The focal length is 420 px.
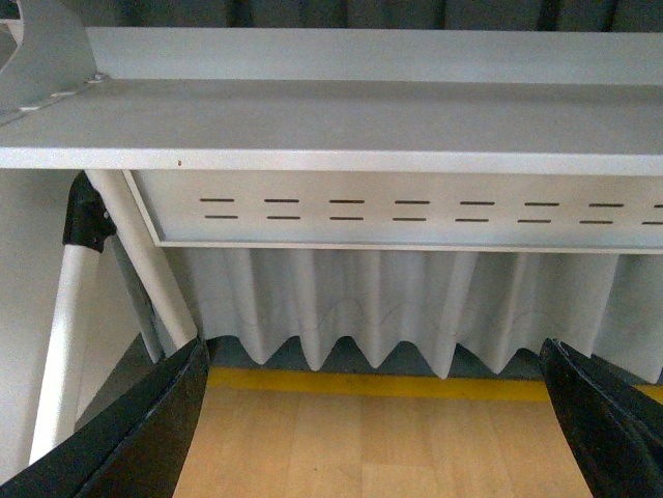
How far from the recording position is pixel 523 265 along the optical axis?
639mm

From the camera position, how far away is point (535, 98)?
48.1 centimetres

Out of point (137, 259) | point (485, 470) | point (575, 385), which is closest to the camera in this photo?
point (575, 385)

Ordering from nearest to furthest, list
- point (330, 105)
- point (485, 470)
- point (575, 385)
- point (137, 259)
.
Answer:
1. point (575, 385)
2. point (330, 105)
3. point (137, 259)
4. point (485, 470)

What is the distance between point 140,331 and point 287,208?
0.364 meters

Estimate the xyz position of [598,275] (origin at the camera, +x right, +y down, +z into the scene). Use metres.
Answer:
(0.415, 0.032, 0.636)

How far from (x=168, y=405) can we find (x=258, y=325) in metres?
0.663

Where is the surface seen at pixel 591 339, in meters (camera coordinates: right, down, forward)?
(0.433, 0.141, 0.683)

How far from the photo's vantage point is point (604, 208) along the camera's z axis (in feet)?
1.836

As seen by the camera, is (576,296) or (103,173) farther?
(576,296)

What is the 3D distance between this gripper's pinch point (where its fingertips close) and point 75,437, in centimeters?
6.2

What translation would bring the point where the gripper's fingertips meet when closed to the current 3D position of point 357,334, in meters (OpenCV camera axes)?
(0.041, 0.126, 0.665)

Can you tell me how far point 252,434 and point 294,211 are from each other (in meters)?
0.411

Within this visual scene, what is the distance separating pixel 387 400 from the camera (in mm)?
785

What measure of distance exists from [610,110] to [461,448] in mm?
555

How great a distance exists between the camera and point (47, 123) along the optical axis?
1.314ft

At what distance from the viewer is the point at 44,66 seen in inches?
17.01

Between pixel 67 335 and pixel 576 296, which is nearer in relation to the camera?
pixel 67 335

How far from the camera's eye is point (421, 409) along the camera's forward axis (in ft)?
2.522

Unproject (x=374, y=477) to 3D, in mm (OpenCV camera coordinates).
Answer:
(69, 354, 654)

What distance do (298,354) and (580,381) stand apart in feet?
2.560

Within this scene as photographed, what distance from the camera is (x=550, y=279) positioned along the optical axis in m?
0.694

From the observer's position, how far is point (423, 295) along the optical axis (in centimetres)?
72.2

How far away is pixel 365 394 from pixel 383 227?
369 mm

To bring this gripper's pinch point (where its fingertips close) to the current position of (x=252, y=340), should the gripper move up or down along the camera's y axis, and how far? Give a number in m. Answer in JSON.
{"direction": "down", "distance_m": 0.133}

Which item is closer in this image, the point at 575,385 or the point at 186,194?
the point at 575,385

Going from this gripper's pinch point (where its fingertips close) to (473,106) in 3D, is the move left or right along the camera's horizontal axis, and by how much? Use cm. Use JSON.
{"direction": "right", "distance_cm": 14.9}
